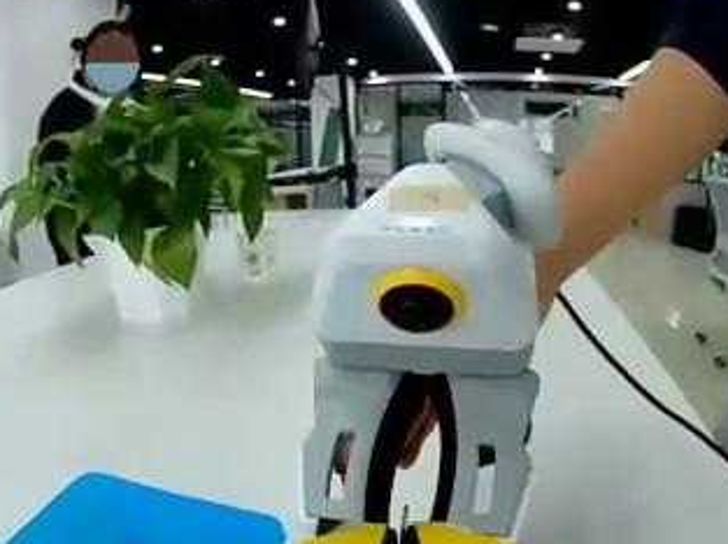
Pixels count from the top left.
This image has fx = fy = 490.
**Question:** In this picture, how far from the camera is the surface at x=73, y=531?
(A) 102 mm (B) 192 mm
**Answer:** (B)

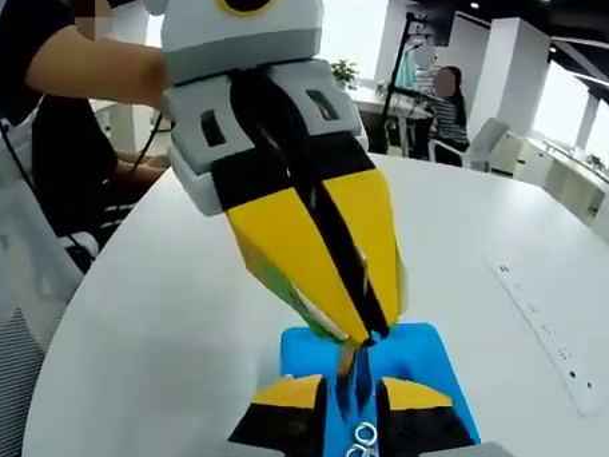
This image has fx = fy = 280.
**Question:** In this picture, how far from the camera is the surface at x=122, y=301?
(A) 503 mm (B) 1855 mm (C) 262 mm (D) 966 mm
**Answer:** (C)

